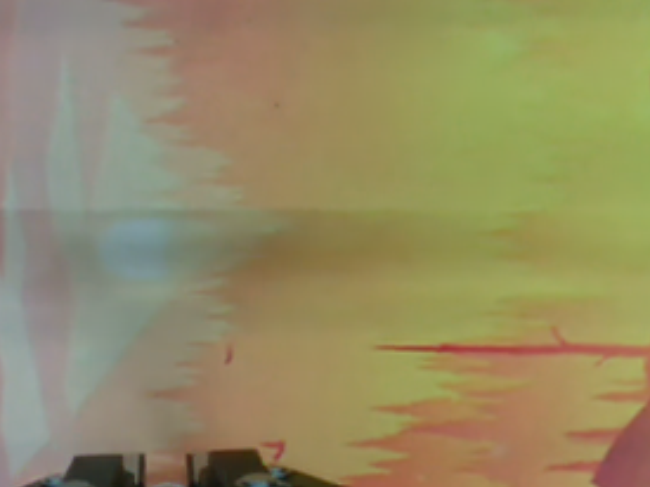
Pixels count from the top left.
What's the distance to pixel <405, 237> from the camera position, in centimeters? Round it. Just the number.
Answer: 27
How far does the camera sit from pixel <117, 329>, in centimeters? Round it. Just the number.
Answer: 27
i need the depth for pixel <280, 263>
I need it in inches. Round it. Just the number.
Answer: 11
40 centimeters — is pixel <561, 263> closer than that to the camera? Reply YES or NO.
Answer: YES.
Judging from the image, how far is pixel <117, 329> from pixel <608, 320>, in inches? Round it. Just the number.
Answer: 5
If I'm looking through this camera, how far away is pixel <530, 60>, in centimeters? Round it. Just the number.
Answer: 27
